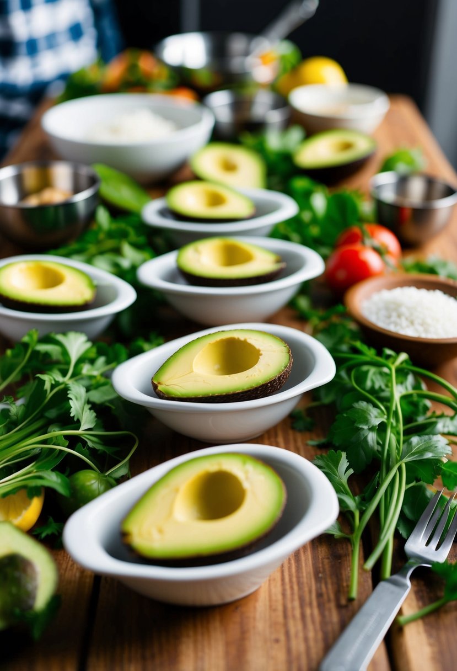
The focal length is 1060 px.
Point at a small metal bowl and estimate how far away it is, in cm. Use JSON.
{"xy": [217, 59], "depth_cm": 155.9}
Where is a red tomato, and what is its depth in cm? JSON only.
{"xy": [372, 239], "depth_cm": 96.9}
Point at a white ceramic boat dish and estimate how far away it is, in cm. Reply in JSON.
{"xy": [212, 578], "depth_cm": 63.8}
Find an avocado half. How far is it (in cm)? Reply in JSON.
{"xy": [205, 509], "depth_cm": 68.3}
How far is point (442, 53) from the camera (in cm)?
200.3
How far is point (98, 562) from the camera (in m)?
0.637
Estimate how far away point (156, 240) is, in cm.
97.5
